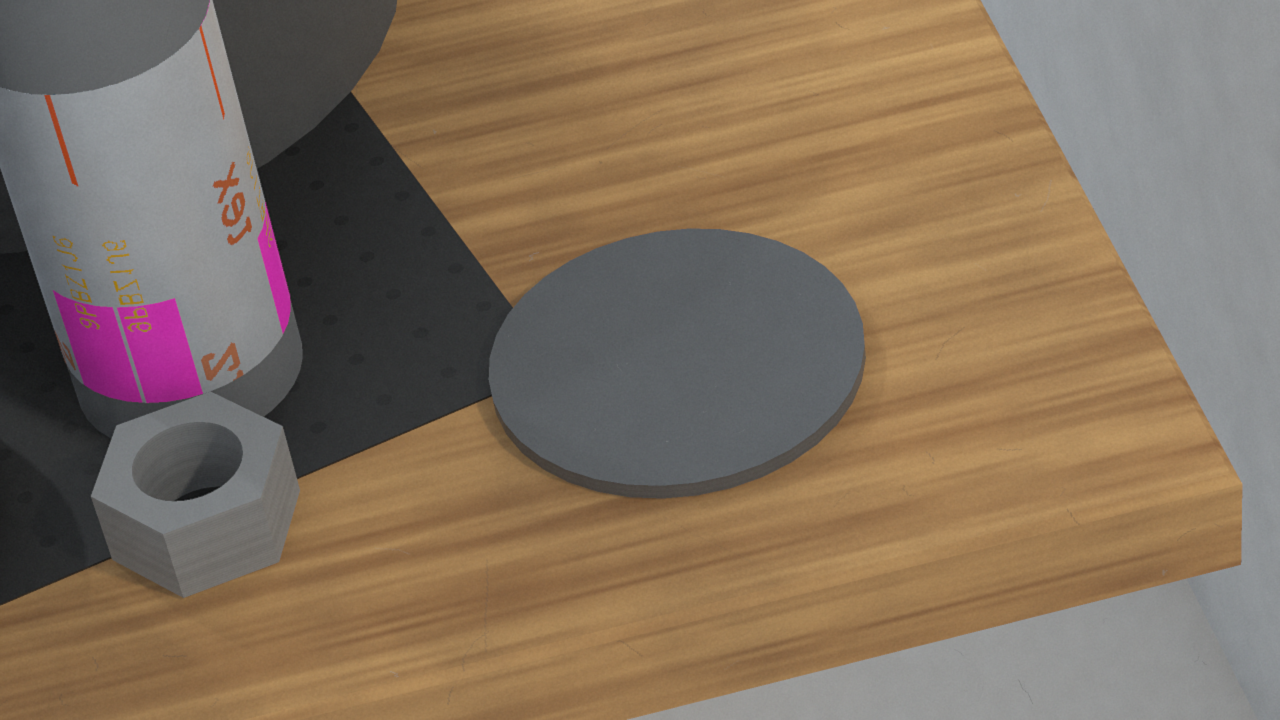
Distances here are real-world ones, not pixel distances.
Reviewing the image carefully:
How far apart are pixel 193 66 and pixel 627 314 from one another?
0.124m

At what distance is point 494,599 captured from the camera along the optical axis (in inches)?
26.26

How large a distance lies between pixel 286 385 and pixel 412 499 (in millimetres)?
50

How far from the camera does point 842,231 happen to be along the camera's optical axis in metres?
0.743

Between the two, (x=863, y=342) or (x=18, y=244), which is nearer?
(x=863, y=342)

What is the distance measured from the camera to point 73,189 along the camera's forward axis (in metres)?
0.662

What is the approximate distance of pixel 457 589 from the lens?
0.670 meters

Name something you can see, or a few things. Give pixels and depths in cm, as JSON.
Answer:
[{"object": "nut", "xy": [211, 521], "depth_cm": 66.7}]

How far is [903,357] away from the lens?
708 millimetres

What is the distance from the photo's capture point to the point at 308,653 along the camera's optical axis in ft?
2.171

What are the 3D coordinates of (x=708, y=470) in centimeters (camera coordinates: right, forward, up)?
(1.5, 68.1, -2.4)

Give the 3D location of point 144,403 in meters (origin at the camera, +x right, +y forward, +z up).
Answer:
(-0.113, 0.704, -0.010)

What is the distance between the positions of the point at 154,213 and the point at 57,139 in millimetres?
28

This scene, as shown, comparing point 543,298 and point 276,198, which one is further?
point 276,198

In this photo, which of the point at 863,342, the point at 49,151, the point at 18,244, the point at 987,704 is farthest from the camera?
the point at 987,704

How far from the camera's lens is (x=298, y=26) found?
0.777 metres

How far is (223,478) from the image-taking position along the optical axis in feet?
2.297

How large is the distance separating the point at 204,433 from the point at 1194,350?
3.228 ft
